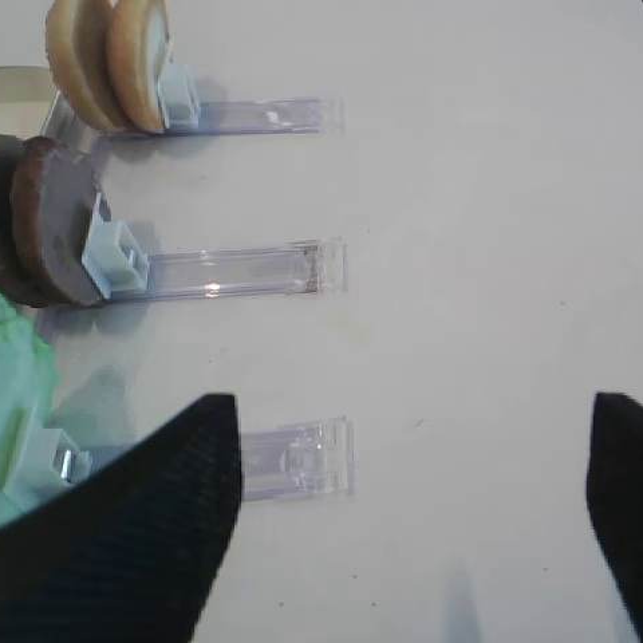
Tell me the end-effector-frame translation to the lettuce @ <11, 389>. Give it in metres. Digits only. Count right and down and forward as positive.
(-0.175, 0.073, 0.150)

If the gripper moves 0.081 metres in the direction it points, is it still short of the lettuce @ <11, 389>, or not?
Yes.

